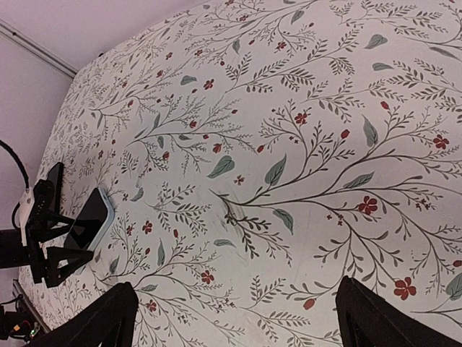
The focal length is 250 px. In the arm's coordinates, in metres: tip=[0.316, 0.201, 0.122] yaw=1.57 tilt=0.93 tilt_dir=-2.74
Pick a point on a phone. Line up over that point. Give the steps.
Phone: pixel (90, 220)
Going straight down, the gripper lands at: (299, 279)
Offset right in the picture ≈ -0.309 m
Offset up in the picture ≈ 0.076 m
Picture right, in the arm's axes = (cos(yaw), sin(yaw)) = (cos(1.57), sin(1.57)) = (0.001, 1.000)
Picture up, in the arm's axes = (-sin(yaw), cos(yaw)) = (-1.000, 0.001)
Move = offset right × picture right + offset up × picture up = -0.309 × (0.001, 1.000) + 0.076 × (-1.000, 0.001) = (-0.076, -0.309) m
New position = tip + move = (0.316, 0.201) + (-0.076, -0.309) = (0.240, -0.108) m
Distance to move = √((-0.076)² + (-0.309)²) = 0.318 m
Lined up already (within 0.02 m)? 0.318 ≥ 0.02, so no
